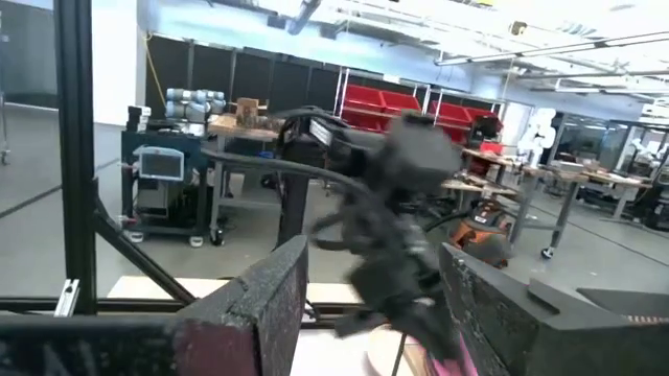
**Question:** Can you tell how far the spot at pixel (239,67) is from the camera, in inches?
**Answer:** around 160 in

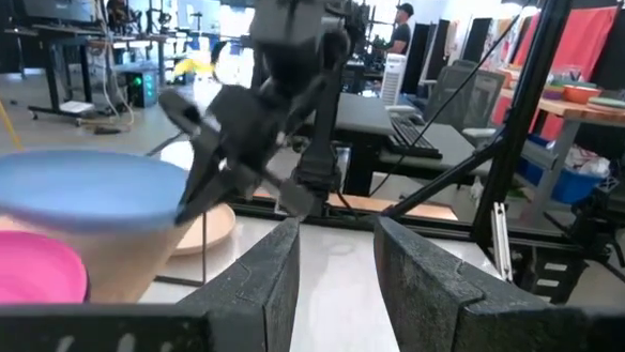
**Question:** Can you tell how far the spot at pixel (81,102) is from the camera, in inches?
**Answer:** around 145 in

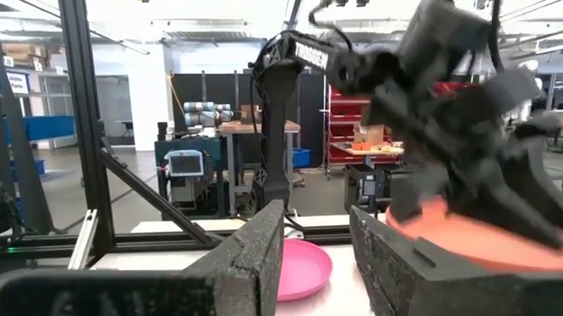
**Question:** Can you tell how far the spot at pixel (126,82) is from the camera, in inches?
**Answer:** around 185 in

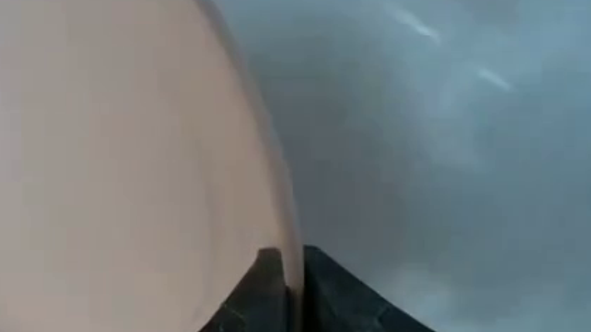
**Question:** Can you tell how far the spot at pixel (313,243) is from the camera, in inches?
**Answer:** around 6 in

